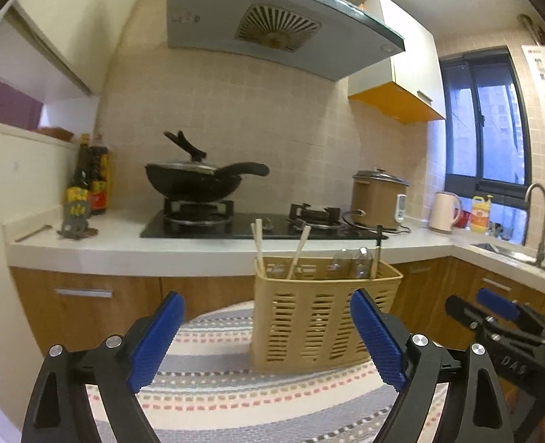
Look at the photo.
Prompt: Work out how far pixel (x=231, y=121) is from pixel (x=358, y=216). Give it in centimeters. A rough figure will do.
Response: 70 cm.

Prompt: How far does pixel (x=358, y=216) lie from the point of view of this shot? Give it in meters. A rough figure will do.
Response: 0.97 m.

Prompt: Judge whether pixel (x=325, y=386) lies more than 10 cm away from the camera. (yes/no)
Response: Yes.

